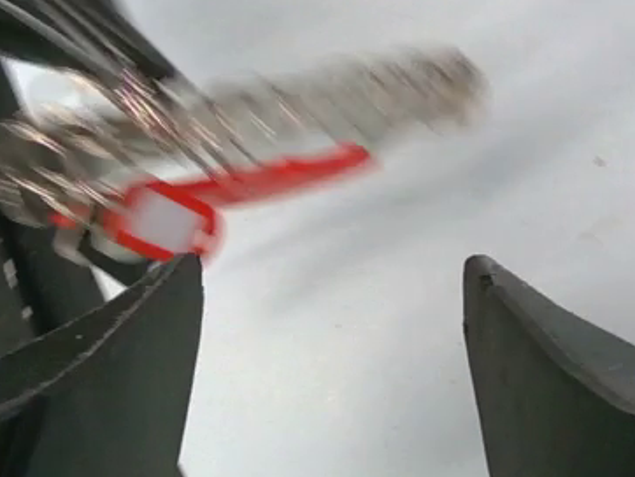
[INFO] 3D dist the spot at pixel <55, 444> to the spot at pixel <179, 425>: 2 in
[INFO] shallower of the spot at pixel <490, 397> and the spot at pixel <55, 444>: the spot at pixel <55, 444>
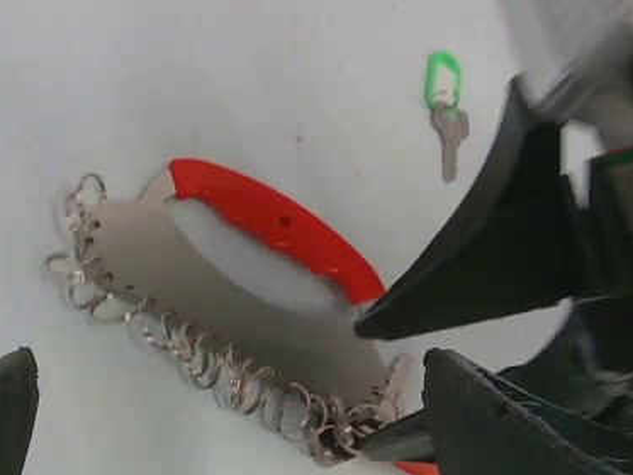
[INFO] 3D dist the spot at pixel <31, 124> to the spot at pixel <243, 243>: 4 in
[INFO] shallower of the spot at pixel <392, 221> and the spot at pixel <31, 124>: the spot at pixel <31, 124>
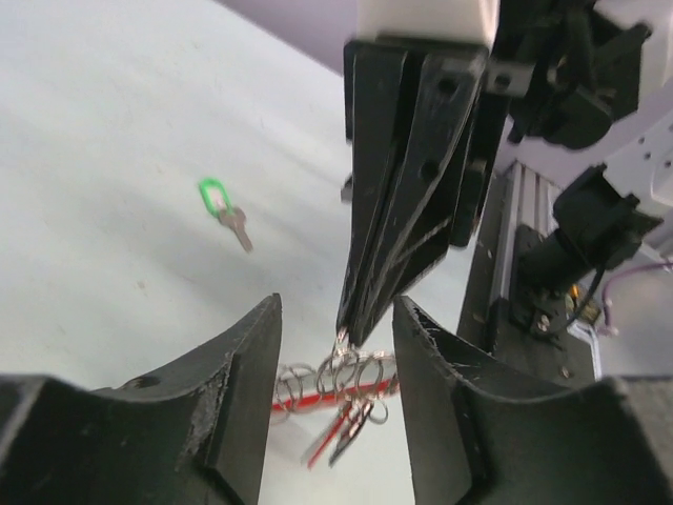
[INFO] 3D dist the spot at pixel <489, 24> to the spot at pixel <376, 248>: 4 in
[INFO] shallower of the spot at pixel <227, 196> and the spot at pixel <489, 24>: the spot at pixel <489, 24>
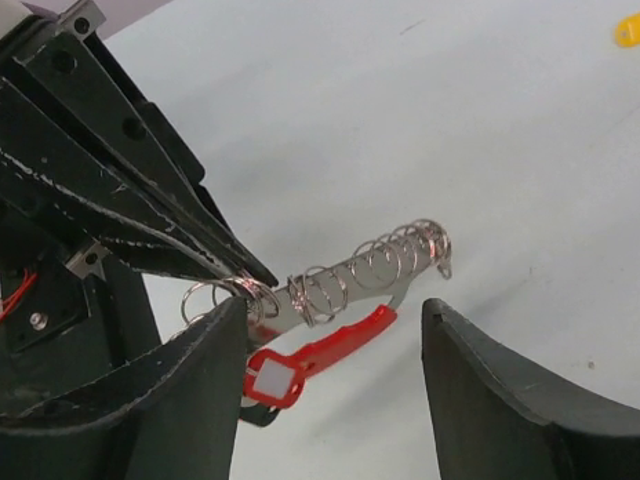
[INFO] 3D dist the spot at pixel <574, 160> to the spot at pixel <357, 225>: 6 in
[INFO] shallower of the spot at pixel <391, 276> and the spot at pixel <357, 225>: the spot at pixel <391, 276>
